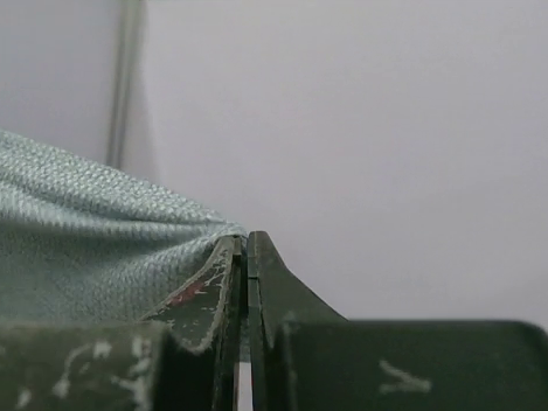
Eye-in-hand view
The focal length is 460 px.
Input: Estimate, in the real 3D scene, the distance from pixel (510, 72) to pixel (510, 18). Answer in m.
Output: 0.076
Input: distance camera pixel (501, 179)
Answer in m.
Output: 0.637
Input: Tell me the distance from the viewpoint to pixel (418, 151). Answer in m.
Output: 0.690
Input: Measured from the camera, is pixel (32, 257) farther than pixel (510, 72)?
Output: no
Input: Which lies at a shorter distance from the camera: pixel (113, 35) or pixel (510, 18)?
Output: pixel (510, 18)
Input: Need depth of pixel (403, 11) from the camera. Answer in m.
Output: 0.694
